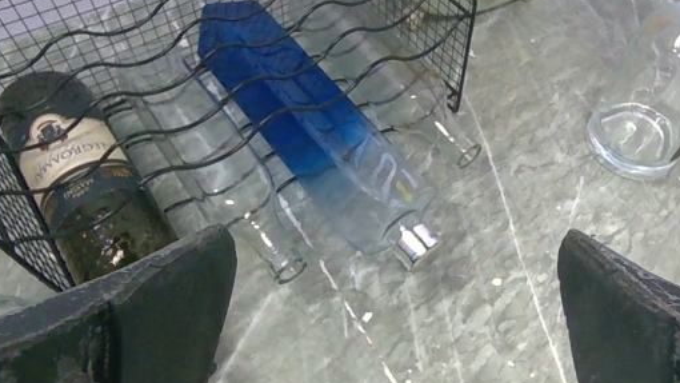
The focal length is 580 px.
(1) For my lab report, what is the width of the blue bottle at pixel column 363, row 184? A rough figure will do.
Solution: 8 cm.
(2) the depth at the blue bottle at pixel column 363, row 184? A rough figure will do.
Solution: 44 cm.
